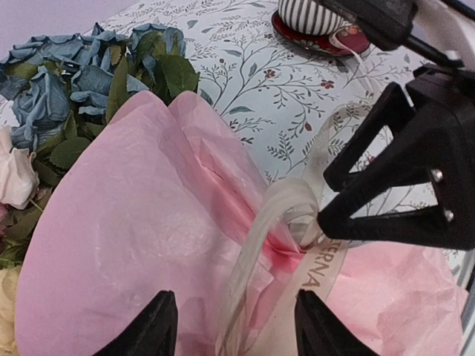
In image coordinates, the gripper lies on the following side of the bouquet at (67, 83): right.
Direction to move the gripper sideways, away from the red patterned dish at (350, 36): left.
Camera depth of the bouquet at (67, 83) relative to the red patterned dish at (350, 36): closer.
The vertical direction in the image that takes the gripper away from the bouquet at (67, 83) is down.
